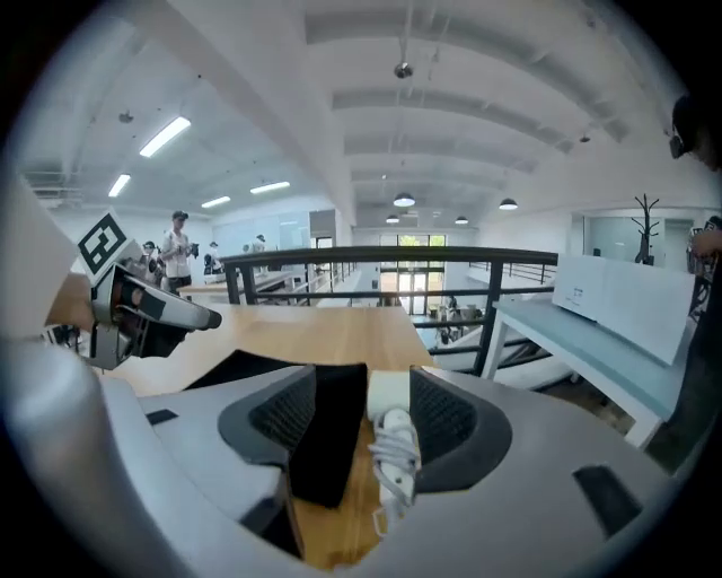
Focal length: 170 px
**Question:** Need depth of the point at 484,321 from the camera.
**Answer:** 83.8 centimetres

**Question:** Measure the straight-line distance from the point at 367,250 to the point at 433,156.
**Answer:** 446.9 centimetres

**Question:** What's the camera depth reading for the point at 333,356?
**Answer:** 38.9 centimetres

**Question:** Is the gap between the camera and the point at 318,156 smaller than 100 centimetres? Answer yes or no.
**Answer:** No

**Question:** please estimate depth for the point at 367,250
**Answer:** 78.9 centimetres

